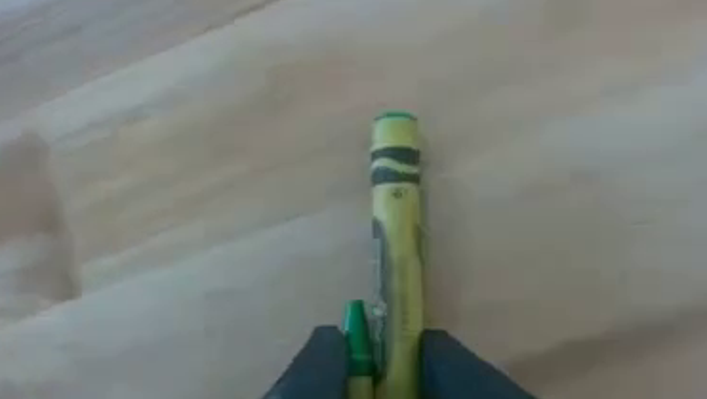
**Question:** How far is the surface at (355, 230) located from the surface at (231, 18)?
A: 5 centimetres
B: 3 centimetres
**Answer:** A

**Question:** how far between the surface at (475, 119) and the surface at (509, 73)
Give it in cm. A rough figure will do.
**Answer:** 1 centimetre

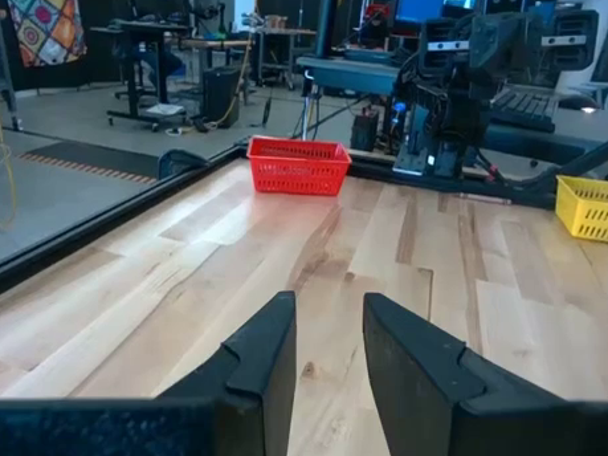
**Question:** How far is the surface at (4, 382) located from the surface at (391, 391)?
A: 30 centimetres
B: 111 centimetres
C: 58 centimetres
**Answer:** A

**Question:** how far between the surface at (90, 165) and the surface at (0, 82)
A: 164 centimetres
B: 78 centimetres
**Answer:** A

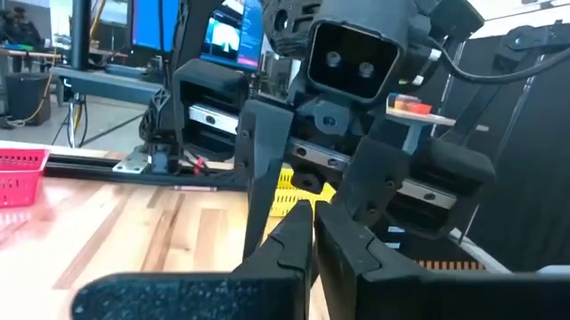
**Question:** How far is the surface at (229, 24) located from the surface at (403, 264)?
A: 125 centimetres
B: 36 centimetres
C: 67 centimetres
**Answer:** A

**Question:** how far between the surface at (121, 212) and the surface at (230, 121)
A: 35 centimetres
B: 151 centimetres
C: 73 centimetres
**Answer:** A

